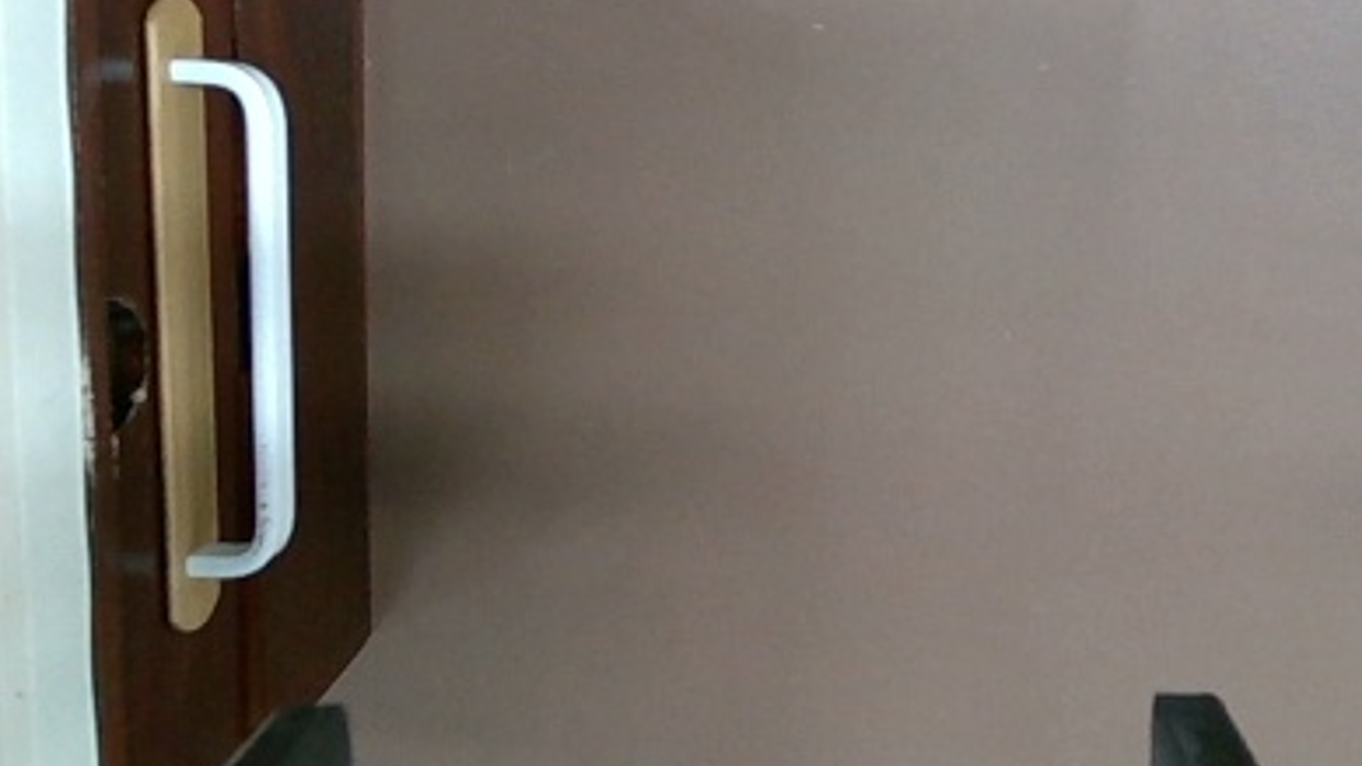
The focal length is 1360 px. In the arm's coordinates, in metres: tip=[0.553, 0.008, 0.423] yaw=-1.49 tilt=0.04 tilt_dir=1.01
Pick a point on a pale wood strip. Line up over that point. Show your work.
Pale wood strip: pixel (176, 313)
Going straight down, the gripper lands at: (843, 208)
Offset right in the image ≈ -0.207 m
Offset up in the image ≈ -0.010 m
Image right, in the arm's axes = (cos(yaw), sin(yaw)) = (cos(-1.49), sin(-1.49)) = (0.081, -0.997)
Image up, in the arm's axes = (-sin(yaw), cos(yaw)) = (0.997, 0.081)
Move = offset right × image right + offset up × image up = -0.207 × (0.081, -0.997) + (-0.010) × (0.997, 0.081) = (-0.027, 0.206) m
Goal = tip + move = (0.553, 0.008) + (-0.027, 0.206) = (0.526, 0.214) m
Distance to move = √((-0.027)² + 0.206²) = 0.208 m
Lined up before the move (within 0.02 m)? 0.208 ≥ 0.02, so no
